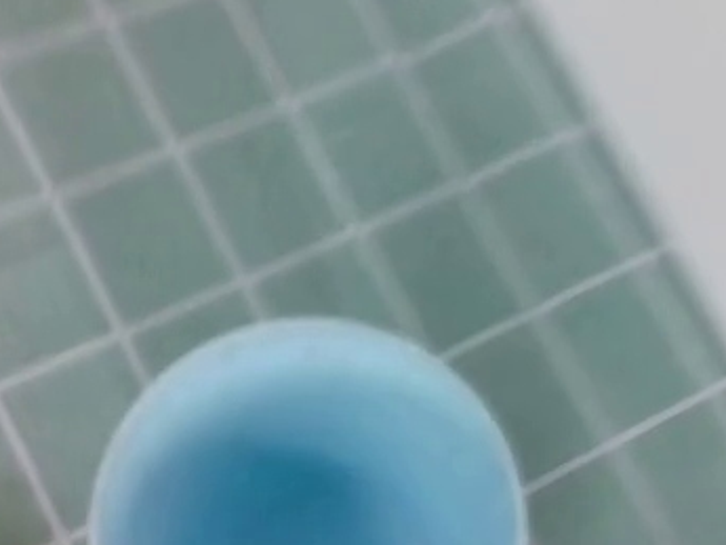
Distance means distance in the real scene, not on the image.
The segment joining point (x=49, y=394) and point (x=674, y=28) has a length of 229 millimeters.
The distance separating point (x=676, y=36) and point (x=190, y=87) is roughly 159 millimeters.
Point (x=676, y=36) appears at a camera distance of 418 millimeters.
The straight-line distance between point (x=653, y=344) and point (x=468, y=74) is 114 millimeters.
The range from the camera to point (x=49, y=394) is 377 millimeters.
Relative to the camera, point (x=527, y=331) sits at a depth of 417 millimeters.
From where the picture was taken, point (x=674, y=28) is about 418 millimeters away.
